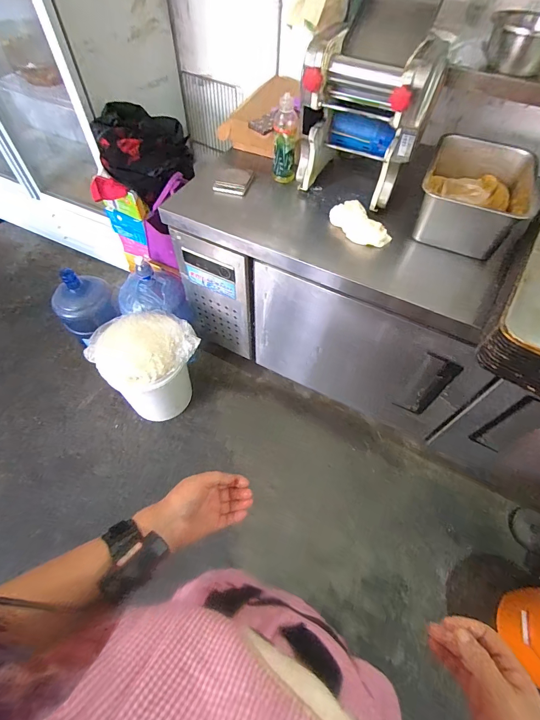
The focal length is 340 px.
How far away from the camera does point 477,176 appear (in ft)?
3.324

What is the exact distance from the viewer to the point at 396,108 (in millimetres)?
781

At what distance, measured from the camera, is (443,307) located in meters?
1.015

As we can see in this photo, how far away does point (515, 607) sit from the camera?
1.070 meters

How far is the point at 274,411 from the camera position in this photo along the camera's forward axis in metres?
1.524

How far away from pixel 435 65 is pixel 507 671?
1.028 m

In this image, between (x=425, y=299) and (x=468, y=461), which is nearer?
(x=425, y=299)

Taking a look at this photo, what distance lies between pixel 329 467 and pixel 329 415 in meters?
0.215

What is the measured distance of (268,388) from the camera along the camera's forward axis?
1.566m

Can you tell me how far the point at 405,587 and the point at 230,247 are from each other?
1264 millimetres

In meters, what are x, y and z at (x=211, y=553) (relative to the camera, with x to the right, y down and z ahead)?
(-0.203, 0.669, 1.181)

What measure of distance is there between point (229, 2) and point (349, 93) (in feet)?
2.707

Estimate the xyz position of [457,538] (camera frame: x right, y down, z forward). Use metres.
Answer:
(0.701, 0.664, 1.278)

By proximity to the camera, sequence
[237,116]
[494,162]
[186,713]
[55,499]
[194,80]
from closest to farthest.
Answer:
[186,713] < [494,162] < [237,116] < [55,499] < [194,80]

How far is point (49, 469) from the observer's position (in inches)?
54.58

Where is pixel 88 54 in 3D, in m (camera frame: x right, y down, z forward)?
(-0.612, -1.031, 1.157)

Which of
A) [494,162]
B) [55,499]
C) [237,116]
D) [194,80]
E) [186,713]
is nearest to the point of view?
[186,713]

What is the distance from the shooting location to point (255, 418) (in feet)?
4.981

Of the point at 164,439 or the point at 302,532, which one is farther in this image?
the point at 164,439

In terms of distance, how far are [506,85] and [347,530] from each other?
58.04 inches

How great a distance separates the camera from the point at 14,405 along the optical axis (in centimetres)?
157.8

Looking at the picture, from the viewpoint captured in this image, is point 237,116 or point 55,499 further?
point 55,499

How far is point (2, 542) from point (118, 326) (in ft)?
3.005
